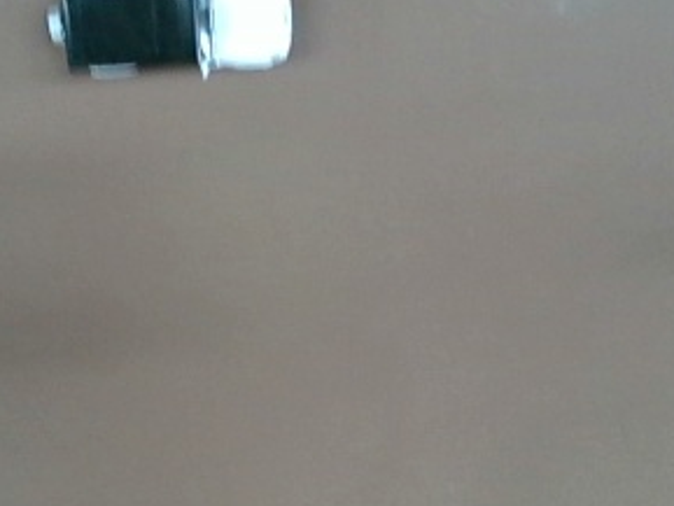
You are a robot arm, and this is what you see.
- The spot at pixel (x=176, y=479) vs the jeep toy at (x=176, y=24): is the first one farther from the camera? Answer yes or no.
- Yes
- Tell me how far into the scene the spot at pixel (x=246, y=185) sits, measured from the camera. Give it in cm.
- 54.6cm
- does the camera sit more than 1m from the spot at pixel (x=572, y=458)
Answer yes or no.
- No
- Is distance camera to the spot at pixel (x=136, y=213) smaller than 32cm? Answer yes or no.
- No
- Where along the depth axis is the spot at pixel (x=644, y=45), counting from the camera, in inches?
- 21.2in
